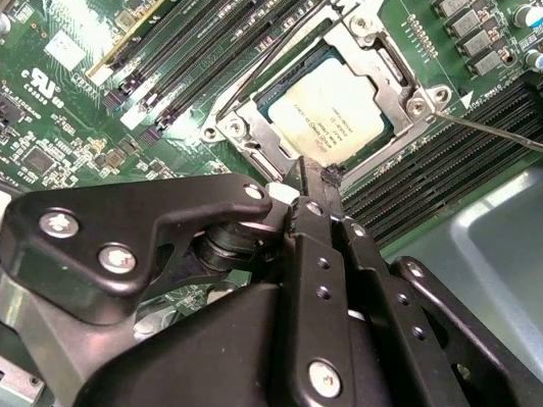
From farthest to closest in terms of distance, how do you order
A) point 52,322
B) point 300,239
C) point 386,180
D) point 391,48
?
point 386,180 → point 391,48 → point 300,239 → point 52,322

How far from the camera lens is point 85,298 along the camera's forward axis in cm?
6.7

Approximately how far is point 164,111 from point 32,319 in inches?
5.19

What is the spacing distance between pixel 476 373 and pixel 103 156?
0.179m

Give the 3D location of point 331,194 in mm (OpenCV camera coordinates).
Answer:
(21, -3, 144)

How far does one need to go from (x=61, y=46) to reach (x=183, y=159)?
70 millimetres

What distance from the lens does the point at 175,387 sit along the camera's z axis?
0.196ft

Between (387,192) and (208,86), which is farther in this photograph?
(387,192)

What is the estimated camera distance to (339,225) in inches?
4.97

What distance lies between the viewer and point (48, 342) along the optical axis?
67mm

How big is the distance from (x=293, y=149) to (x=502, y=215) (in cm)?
11.3

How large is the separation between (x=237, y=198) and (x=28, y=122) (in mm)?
139

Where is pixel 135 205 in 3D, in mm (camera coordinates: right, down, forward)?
(-29, 0, 86)

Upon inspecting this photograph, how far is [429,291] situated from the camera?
4.37 inches

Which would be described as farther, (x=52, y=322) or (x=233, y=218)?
(x=233, y=218)

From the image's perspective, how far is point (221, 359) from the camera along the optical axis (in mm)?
67

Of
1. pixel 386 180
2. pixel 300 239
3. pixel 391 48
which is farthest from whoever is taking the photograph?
pixel 386 180

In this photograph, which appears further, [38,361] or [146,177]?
[146,177]

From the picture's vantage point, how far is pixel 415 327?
87 mm

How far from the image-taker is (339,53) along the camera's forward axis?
169mm

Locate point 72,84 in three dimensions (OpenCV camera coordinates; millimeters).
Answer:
(-89, -53, 181)

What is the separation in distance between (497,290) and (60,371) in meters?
0.173

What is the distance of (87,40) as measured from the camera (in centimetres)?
17.2
